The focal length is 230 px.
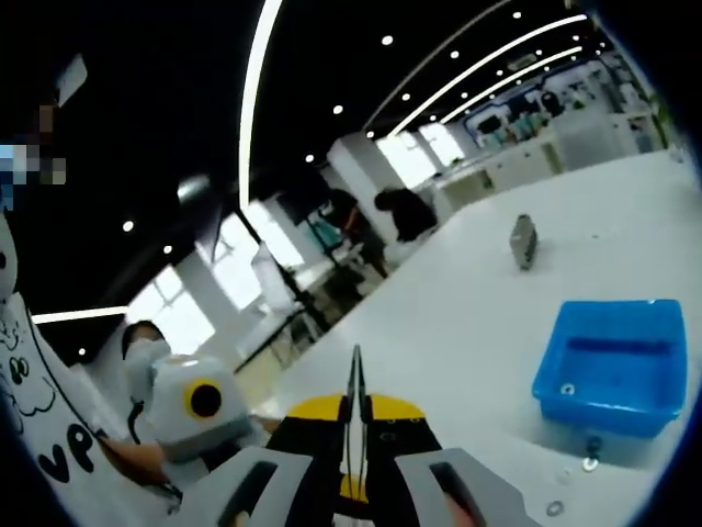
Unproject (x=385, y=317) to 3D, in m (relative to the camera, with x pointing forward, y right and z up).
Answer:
(0.583, 0.081, -0.092)

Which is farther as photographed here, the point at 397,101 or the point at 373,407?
the point at 397,101

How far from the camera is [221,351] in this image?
3.454 meters

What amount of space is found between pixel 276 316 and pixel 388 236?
10.585 ft

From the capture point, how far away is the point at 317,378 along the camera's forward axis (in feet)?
1.675

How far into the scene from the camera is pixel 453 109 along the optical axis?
4.133 m

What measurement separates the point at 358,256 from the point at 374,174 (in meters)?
1.870

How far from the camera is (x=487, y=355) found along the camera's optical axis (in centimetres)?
27.4

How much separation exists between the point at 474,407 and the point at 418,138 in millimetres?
5780

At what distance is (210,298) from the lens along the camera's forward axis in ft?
11.215

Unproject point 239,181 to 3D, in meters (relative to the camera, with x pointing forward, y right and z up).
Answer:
(2.784, -1.601, 1.407)

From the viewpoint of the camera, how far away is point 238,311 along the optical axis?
358.9 centimetres

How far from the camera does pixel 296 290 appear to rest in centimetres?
88.0

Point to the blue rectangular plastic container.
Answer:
(609, 410)

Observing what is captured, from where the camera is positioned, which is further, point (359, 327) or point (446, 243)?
point (446, 243)

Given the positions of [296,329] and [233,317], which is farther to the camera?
[233,317]

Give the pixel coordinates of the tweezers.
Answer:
(357, 383)

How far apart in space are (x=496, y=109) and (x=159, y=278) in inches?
291.06

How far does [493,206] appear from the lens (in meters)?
0.777
